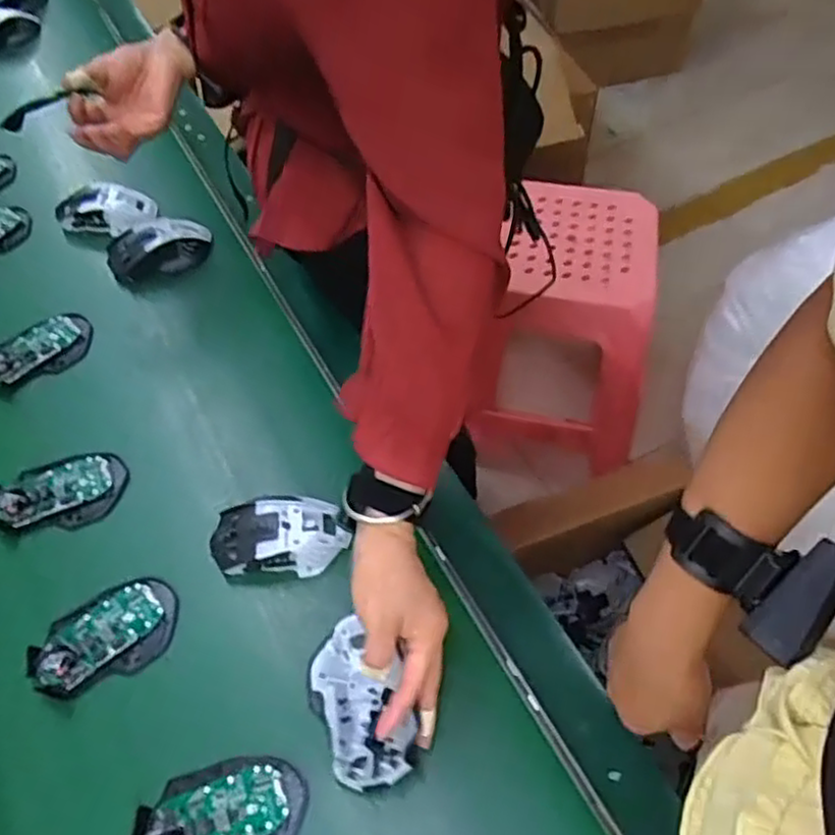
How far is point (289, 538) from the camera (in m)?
0.584
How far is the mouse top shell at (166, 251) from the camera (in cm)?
81.4
